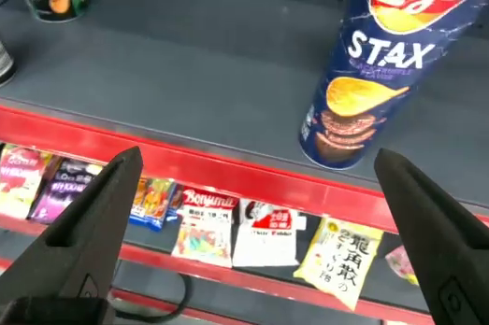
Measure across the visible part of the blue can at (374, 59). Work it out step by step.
True size: about 5.8 cm
Endpoints: (341, 32), (410, 89)
Size in pixels = sqrt((410 - 341)^2 + (89 - 32)^2) = 89 px
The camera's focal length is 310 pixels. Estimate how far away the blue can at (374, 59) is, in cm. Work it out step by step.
Distance from the camera = focal length * true size / size in pixels = 310 * 5.8 / 89 = 20.2 cm
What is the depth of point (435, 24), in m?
0.16
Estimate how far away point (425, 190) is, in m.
0.10
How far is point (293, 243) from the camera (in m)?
0.65
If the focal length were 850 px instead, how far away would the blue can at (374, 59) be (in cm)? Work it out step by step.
Distance from the camera = focal length * true size / size in pixels = 850 * 5.8 / 89 = 55.4 cm
